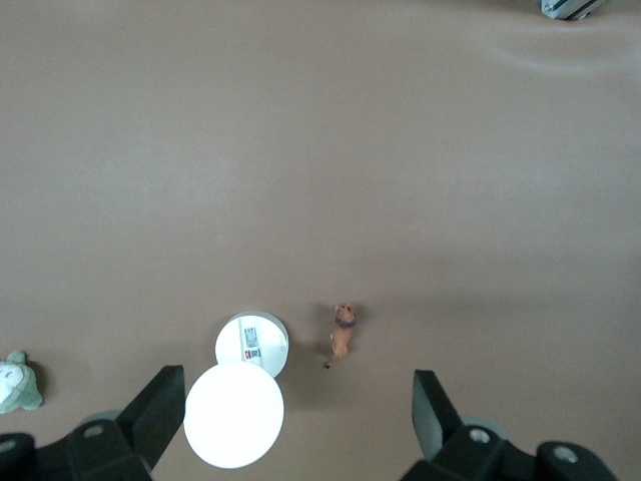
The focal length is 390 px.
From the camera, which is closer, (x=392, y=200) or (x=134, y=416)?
(x=134, y=416)

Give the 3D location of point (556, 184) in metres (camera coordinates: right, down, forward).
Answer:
(0.401, -0.103, 0.664)

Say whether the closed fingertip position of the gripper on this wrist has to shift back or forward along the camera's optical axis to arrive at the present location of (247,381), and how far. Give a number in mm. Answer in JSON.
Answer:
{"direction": "forward", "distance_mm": 304}

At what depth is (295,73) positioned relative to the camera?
0.628 m

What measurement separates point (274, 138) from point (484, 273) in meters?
0.424

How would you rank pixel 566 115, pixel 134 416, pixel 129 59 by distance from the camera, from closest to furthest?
1. pixel 134 416
2. pixel 129 59
3. pixel 566 115

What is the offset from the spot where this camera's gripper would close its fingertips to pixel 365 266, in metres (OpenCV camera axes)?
(0.081, -0.026, 0.498)

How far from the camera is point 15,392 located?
0.602 meters

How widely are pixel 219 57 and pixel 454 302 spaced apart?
56.5cm

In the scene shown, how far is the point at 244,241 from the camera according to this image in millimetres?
649

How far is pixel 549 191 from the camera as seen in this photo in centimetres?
66.5

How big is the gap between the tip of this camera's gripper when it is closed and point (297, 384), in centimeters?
54.3

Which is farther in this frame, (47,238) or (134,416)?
(47,238)

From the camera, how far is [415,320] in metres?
0.674

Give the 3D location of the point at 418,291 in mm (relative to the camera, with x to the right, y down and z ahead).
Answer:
(163, 80, 670)

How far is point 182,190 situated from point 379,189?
1.066 ft

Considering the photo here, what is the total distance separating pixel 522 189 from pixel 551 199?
2.18 inches

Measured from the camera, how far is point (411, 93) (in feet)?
2.097

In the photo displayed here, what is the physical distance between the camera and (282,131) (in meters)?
0.636

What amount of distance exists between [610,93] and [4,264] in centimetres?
105.4

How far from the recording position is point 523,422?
0.699m

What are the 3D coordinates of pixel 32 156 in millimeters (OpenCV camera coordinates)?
(-470, -142, 621)

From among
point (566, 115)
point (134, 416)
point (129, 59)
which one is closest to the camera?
point (134, 416)

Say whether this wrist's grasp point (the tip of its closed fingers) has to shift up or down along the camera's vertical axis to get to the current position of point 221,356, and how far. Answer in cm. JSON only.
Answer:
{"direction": "down", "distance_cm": 11.9}

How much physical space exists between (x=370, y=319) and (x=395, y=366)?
0.097 meters

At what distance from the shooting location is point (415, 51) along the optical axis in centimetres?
63.4
